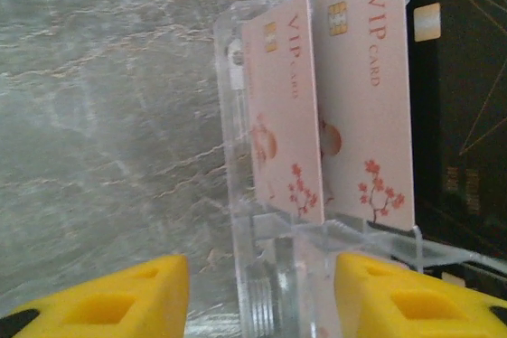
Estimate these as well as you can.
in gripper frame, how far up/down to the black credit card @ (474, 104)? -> up 0.034 m
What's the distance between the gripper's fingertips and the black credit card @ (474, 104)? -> 0.081 m
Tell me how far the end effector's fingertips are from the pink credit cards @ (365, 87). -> 0.072 m
